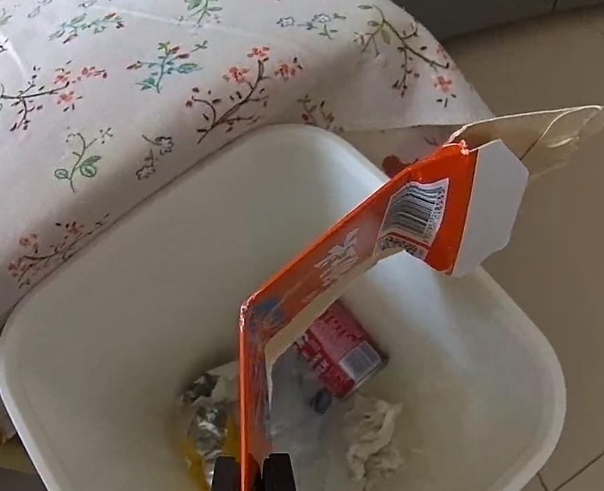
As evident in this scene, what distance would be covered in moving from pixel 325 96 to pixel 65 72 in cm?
13.8

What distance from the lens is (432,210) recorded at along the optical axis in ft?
0.453

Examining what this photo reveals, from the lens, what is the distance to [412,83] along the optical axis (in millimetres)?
258

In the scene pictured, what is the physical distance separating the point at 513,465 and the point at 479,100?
0.663 ft

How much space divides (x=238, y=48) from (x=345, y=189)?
3.67 inches

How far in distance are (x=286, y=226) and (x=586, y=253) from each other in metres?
0.390

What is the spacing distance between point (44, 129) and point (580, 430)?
1.628 feet

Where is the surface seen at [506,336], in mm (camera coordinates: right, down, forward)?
(98, 39, 211)

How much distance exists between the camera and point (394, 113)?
0.266m

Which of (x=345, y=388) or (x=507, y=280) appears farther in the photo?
(x=507, y=280)

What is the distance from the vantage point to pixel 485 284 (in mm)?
210

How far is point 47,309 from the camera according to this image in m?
0.216

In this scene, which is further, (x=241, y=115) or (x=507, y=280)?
(x=507, y=280)

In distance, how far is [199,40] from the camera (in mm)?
225

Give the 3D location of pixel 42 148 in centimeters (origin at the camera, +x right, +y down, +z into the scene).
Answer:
(-11.7, -4.9, 19.7)

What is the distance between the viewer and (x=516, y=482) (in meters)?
0.163

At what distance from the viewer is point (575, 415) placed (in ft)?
1.306

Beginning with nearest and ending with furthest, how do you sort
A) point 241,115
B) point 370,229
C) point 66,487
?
point 370,229, point 66,487, point 241,115

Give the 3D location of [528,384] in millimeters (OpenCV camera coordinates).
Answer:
(109, 61, 204)

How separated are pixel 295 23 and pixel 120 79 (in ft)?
0.298

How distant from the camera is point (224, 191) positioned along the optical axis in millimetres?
249

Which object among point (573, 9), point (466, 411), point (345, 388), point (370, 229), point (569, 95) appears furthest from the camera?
point (573, 9)

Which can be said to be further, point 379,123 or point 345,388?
point 345,388
